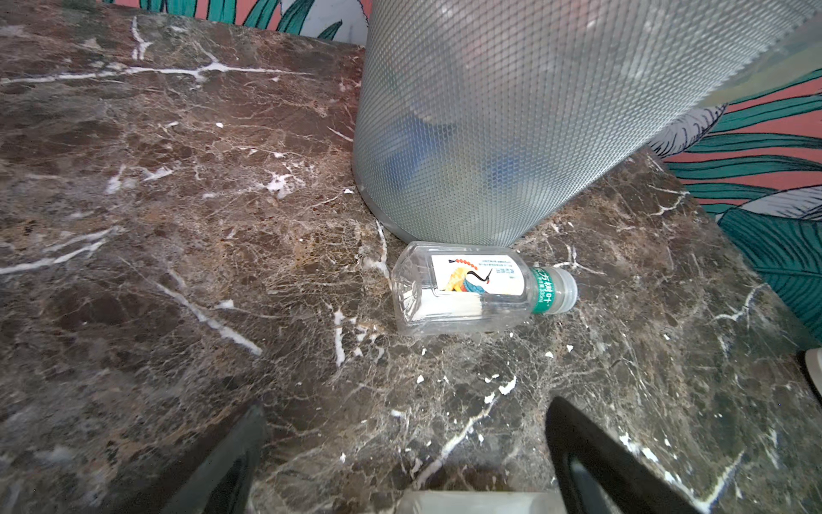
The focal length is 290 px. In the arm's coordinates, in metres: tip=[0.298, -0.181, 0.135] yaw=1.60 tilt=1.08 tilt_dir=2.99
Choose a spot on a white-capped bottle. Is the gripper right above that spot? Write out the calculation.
White-capped bottle: at (463, 290)
Spot straight below the gripper: (341, 435)
Gap right in the picture ~ 0.066 m
Gap up in the picture ~ 0.079 m
Picture right, in the arm's axes = (cos(yaw), sin(yaw)) = (cos(1.60), sin(1.60)) = (-0.029, 1.000)
Picture up, in the arm's axes = (-sin(yaw), cos(yaw)) = (-1.000, -0.029)
Move = gap right * picture right + gap up * picture up = 0.066 * (-0.029, 1.000) + 0.079 * (-1.000, -0.029) = (-0.081, 0.064) m
Target = tip + move = (0.298, -0.181) + (-0.081, 0.064) = (0.217, -0.117) m
Length of the move = sqrt((-0.081)**2 + 0.064**2) = 0.103 m
Lined up (within 0.02 m)? 0.103 >= 0.02, so no
